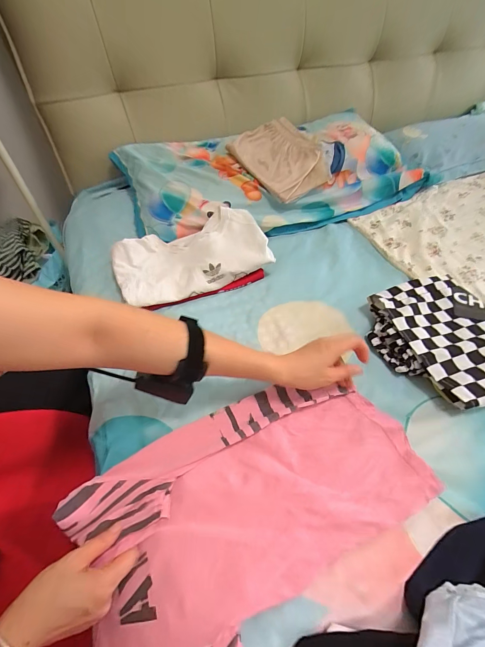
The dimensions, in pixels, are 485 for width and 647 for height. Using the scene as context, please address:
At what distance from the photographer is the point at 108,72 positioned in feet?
2.533

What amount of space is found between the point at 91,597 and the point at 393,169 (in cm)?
99.9

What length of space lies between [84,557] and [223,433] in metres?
0.187

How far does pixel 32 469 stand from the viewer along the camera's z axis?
0.430m

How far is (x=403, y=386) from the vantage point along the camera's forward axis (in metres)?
0.448

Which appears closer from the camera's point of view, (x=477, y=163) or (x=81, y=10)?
(x=81, y=10)

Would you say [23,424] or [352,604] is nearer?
[352,604]

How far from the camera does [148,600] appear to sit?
30.1 cm

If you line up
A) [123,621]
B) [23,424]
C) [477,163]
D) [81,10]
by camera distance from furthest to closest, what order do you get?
1. [477,163]
2. [81,10]
3. [23,424]
4. [123,621]

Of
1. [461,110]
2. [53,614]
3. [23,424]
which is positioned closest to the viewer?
[53,614]

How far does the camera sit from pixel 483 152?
3.100ft

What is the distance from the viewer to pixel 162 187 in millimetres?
702

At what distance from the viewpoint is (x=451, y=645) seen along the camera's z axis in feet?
0.759

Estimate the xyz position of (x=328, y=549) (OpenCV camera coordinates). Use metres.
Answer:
(0.091, 0.239, 0.315)

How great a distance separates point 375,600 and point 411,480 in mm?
124

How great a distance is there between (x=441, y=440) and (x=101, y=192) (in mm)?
1049

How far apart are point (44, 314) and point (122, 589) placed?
302 mm

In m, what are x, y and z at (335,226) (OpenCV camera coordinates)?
(0.236, -0.246, 0.752)

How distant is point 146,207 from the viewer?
27.40 inches

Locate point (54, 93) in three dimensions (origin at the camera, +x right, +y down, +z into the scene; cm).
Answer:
(-60.0, -73.3, 94.7)

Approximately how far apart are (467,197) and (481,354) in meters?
0.620

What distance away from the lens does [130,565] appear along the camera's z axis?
1.016ft

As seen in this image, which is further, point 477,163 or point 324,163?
point 477,163
